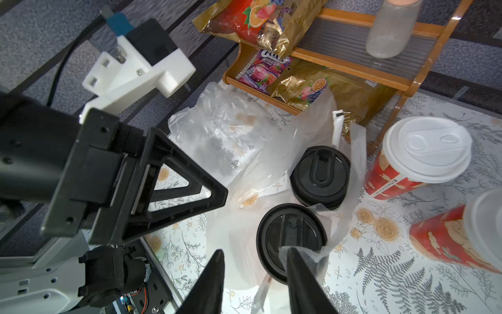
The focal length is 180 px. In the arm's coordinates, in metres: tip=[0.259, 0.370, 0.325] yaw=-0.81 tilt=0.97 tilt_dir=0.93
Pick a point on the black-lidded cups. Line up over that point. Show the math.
Black-lidded cups: pixel (292, 239)
Spot straight below the gripper: (289, 258)
Gap right in the image ≈ 0.016 m
Gap up in the image ≈ 0.019 m
Image right, in the arm's axes = (cos(yaw), sin(yaw)) = (cos(-0.81), sin(-0.81)) = (0.689, -0.724)
Image up, in the arm's axes = (-sin(yaw), cos(yaw)) = (0.724, 0.689)
Move = gap right · image right + gap up · image up = 0.016 · (0.689, -0.724) + 0.019 · (0.724, 0.689) = (0.025, 0.002) m
Target = tip + move = (0.259, 0.370) + (0.025, 0.002) = (0.284, 0.372) m
Distance to move = √(0.025² + 0.002²) = 0.025 m
Lined up to begin with (within 0.02 m)? 0.025 ≥ 0.02, so no
